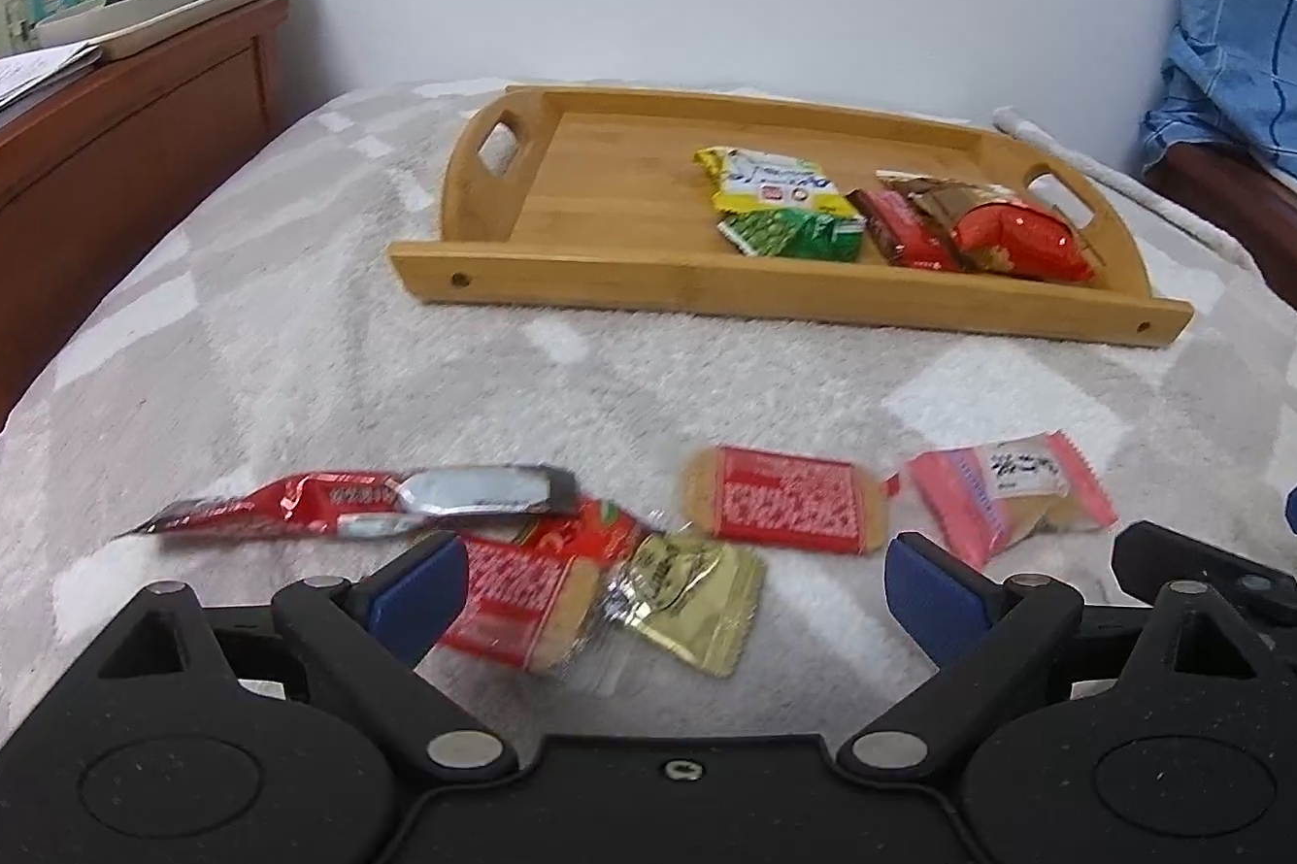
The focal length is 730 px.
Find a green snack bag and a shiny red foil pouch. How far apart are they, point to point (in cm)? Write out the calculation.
Green snack bag: pixel (799, 234), depth ≈ 30.6 cm
Shiny red foil pouch: pixel (1017, 239), depth ≈ 32.0 cm
Gap across the image ≈ 11.2 cm
Depth gap = 32.0 − 30.6 = 1.4 cm
Distance = √(gap across the image² + depth gap²) = √(11.2² + 1.4²) = 11.3 cm
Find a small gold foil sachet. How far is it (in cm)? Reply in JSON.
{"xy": [687, 598], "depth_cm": 19.7}
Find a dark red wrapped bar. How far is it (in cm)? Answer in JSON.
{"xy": [906, 229], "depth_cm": 33.1}
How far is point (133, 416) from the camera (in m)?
0.243
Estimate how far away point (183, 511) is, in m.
0.186
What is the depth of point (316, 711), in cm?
6.0
